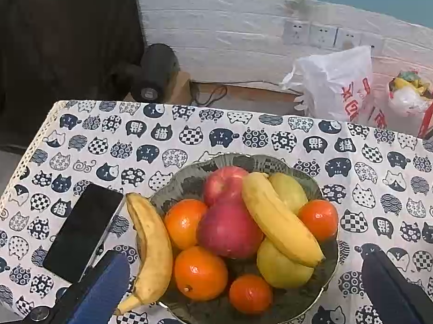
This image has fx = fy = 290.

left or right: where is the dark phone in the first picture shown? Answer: Left
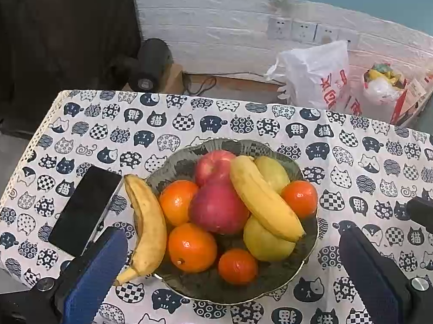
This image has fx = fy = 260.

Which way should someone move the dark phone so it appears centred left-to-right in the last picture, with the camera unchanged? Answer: Right
